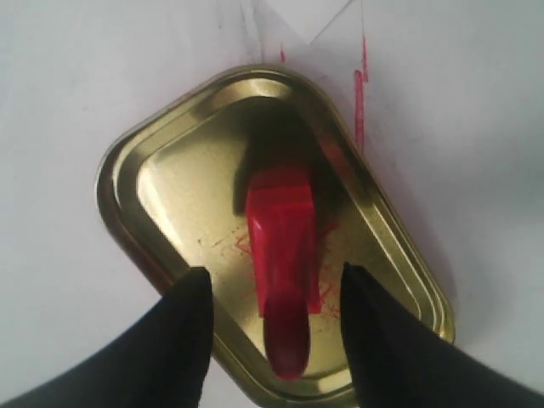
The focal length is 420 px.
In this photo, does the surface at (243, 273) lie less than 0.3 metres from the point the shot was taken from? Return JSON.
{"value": true}
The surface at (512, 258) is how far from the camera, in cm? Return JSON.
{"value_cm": 15.1}
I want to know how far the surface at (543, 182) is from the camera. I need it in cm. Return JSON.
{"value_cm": 14.1}
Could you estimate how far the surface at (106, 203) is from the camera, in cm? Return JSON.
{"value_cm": 14.5}
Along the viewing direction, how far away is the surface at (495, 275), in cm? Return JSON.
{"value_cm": 15.4}
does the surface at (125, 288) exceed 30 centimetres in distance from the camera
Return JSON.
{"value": false}
